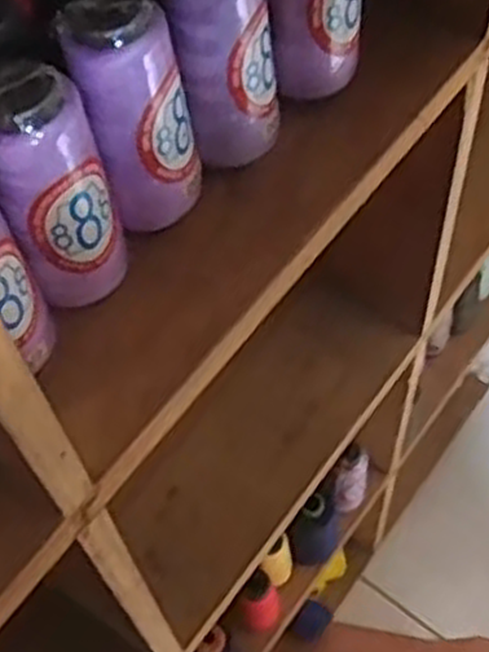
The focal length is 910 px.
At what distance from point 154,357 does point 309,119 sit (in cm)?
16.0

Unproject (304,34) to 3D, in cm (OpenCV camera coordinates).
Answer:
(2.9, -14.0, 44.1)

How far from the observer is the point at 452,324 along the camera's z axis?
3.540ft

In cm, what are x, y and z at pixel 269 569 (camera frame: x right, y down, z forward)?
(2.5, 24.5, 91.1)

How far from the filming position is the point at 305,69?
0.457 meters

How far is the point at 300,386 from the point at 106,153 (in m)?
0.389

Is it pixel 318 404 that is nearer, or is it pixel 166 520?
pixel 166 520

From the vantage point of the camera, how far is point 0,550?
1.201ft

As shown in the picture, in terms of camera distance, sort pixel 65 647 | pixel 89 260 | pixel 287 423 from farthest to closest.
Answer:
pixel 287 423
pixel 65 647
pixel 89 260

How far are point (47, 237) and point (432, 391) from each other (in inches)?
31.82

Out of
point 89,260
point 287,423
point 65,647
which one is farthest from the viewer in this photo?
point 287,423

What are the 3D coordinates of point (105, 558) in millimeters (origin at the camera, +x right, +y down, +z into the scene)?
(-65, 109, 425)

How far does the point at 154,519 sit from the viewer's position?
0.668 metres

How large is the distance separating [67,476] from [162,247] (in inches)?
5.06

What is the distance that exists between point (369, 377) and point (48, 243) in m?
0.433

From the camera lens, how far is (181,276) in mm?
423

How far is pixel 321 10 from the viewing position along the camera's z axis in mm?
427

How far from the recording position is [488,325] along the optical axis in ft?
3.722

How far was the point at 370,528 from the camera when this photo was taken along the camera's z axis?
129.5 cm

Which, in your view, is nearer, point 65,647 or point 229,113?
point 229,113

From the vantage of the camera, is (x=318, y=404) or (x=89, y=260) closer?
(x=89, y=260)

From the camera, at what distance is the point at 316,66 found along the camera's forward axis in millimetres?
457

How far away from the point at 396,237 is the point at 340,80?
307 mm
